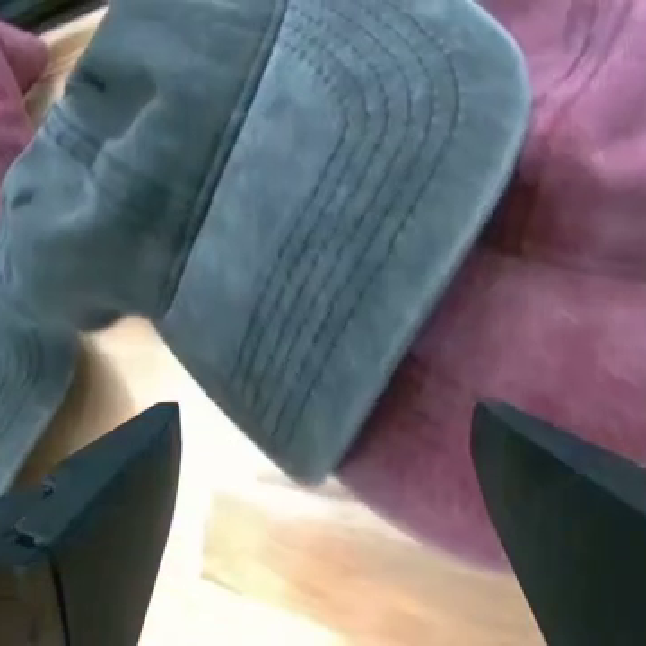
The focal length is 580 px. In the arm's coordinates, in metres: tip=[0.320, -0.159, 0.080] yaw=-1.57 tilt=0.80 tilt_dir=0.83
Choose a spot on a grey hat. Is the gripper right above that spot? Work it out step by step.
Grey hat: at (257, 178)
Going straight down, the gripper lands at: (433, 420)
Error right in the picture: about -0.035 m
Error up in the picture: about 0.062 m
Picture right, in the arm's axes = (cos(yaw), sin(yaw)) = (cos(-1.57), sin(-1.57)) = (0.001, -1.000)
Picture up, in the arm's axes = (-sin(yaw), cos(yaw)) = (1.000, 0.001)
Move = error right * picture right + error up * picture up = -0.035 * (0.001, -1.000) + 0.062 * (1.000, 0.001) = (0.062, 0.035) m
Target = tip + move = (0.320, -0.159) + (0.062, 0.035) = (0.382, -0.124) m
Distance to move = sqrt(0.062^2 + 0.035^2) = 0.071 m
Lined up (within 0.02 m)? 0.071 >= 0.02, so no
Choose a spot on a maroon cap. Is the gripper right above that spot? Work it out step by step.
Maroon cap: at (639, 314)
Going straight down, the gripper lands at: (433, 420)
Error right in the picture: about 0.045 m
Error up in the picture: about 0.023 m
Picture right, in the arm's axes = (cos(yaw), sin(yaw)) = (cos(-1.57), sin(-1.57)) = (0.001, -1.000)
Picture up, in the arm's axes = (-sin(yaw), cos(yaw)) = (1.000, 0.001)
Move = error right * picture right + error up * picture up = 0.045 * (0.001, -1.000) + 0.023 * (1.000, 0.001) = (0.023, -0.045) m
Target = tip + move = (0.320, -0.159) + (0.023, -0.045) = (0.343, -0.204) m
Distance to move = sqrt(0.023^2 + (-0.045)^2) = 0.051 m
Lined up (within 0.02 m)? 0.051 >= 0.02, so no
